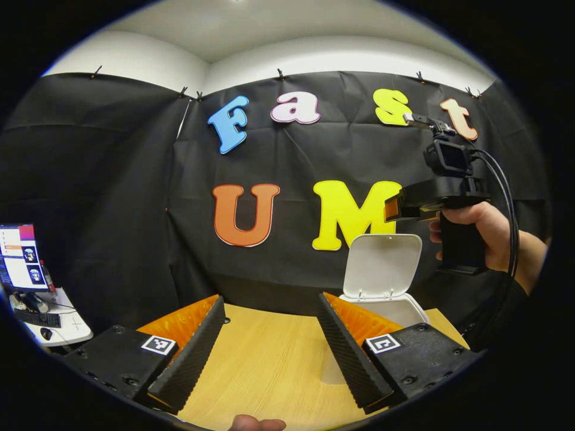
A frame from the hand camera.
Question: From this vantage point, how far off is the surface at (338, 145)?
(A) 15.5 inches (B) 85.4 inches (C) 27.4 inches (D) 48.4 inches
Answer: C

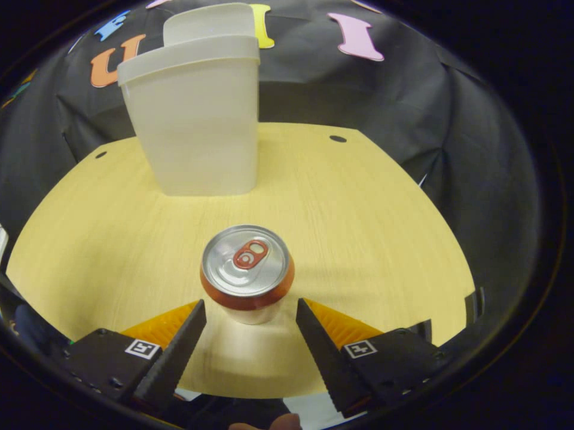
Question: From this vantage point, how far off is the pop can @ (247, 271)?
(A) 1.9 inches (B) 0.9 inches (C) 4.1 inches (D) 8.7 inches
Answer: C

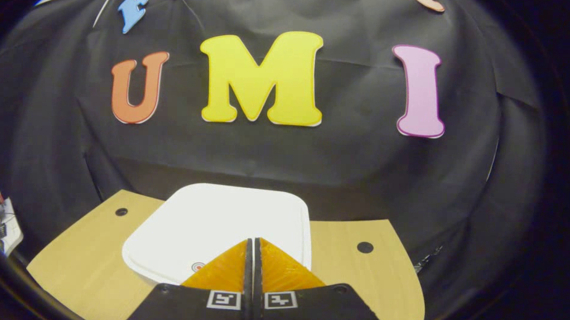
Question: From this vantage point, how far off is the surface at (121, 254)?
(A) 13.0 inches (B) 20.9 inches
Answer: A

